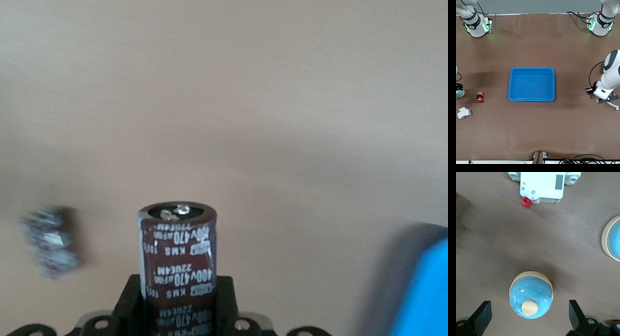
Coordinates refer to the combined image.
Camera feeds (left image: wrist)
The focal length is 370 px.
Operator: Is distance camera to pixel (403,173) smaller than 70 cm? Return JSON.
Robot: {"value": true}
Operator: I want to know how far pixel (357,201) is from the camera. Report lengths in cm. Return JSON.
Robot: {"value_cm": 31.4}
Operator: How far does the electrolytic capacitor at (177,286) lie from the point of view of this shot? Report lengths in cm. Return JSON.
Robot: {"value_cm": 13.1}
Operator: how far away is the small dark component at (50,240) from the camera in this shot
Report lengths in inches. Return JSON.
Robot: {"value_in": 10.2}
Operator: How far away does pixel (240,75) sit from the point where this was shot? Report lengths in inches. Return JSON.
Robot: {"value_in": 11.0}
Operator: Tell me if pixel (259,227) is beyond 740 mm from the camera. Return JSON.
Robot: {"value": false}
